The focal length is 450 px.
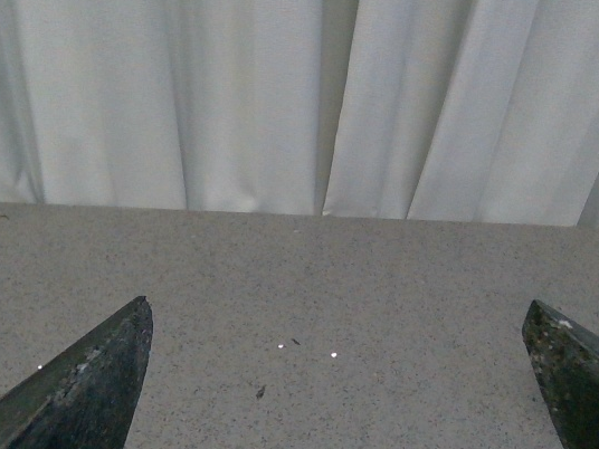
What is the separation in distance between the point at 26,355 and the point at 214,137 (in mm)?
341

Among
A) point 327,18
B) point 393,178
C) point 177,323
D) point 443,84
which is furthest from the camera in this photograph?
point 393,178

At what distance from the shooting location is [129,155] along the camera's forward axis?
60.9 centimetres

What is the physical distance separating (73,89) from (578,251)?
0.722 meters

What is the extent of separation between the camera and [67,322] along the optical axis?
1.504ft

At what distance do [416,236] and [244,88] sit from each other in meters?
0.313

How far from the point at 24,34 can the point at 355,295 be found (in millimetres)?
499

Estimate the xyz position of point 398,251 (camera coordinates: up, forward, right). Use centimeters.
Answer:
(-3.7, 60.6, 13.4)

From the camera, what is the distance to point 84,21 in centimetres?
51.6

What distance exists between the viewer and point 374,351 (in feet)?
1.488

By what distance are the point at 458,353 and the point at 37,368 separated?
413mm

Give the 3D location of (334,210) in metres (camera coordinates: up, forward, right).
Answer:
(0.020, 0.662, 0.052)

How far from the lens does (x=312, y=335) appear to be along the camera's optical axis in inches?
18.35

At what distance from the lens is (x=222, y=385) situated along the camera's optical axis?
0.405 m

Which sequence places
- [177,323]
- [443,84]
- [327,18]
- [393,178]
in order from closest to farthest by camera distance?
[177,323] < [327,18] < [443,84] < [393,178]

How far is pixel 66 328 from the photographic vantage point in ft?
1.476

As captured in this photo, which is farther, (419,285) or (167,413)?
(419,285)

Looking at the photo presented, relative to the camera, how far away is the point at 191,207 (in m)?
0.666

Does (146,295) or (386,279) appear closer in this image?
(146,295)

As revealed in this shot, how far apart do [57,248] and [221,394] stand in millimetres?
311

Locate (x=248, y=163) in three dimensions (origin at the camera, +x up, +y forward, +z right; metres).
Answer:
(0.085, 0.627, -0.072)

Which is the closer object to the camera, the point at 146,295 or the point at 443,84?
the point at 146,295

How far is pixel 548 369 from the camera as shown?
90mm
